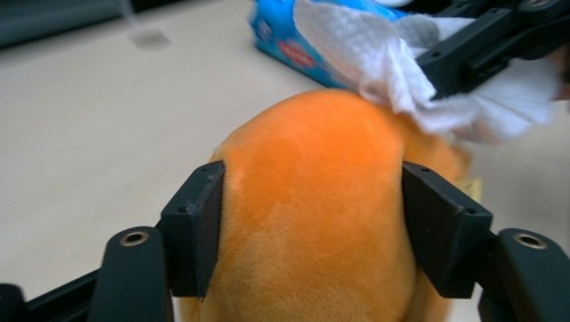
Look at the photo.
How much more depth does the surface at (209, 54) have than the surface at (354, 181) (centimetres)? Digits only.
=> 30.2
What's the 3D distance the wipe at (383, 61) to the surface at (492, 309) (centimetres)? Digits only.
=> 7.9
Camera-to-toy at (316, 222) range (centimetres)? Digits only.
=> 8.1
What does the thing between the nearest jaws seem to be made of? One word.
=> Plush
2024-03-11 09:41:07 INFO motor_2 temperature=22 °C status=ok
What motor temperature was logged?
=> 22 °C
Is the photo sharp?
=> No, the photo looks rather soft and blurry, especially in the background.
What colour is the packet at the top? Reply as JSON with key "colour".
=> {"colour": "blue"}
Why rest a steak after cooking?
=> To help it keep its juices
